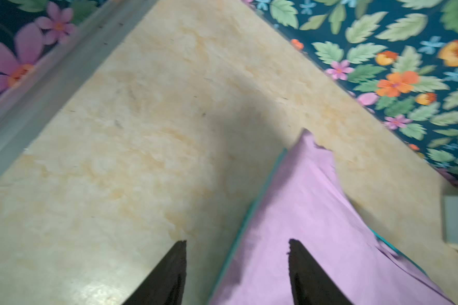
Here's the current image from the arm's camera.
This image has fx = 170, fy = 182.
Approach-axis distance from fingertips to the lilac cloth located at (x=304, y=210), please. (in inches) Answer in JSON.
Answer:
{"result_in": 3.1}
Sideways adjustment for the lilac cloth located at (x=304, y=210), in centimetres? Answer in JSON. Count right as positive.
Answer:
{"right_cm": 6.7}
